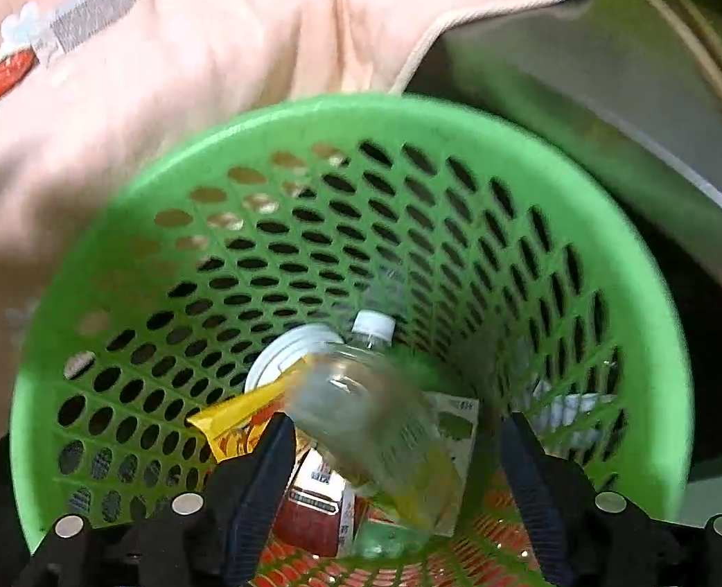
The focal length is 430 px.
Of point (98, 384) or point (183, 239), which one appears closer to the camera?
point (98, 384)

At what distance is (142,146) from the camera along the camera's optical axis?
18.9 centimetres

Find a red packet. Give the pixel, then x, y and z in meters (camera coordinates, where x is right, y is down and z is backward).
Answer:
[313, 508], at (-0.035, 0.146, -0.265)

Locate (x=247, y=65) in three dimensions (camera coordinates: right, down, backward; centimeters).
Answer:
(-6.0, -11.8, -19.3)

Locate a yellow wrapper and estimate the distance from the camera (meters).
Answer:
[237,418], 0.269 meters

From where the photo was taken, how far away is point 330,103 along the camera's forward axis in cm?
19.6

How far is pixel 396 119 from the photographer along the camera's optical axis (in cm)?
19.0

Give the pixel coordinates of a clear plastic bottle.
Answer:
[375,404]

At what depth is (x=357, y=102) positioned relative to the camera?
19.3cm

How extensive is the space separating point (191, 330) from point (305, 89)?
15.9 centimetres

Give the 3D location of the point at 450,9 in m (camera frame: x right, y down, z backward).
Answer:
(0.039, -0.136, -0.167)

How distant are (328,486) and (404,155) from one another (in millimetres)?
214

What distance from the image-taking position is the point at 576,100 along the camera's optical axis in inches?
5.33

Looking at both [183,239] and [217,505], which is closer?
[217,505]

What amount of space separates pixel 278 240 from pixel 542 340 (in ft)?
0.533

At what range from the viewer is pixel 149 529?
6.3cm

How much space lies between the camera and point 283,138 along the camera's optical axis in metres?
0.206

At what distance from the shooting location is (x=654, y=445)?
0.099m

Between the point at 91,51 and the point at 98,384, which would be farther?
the point at 91,51

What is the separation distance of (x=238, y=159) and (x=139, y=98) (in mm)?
64
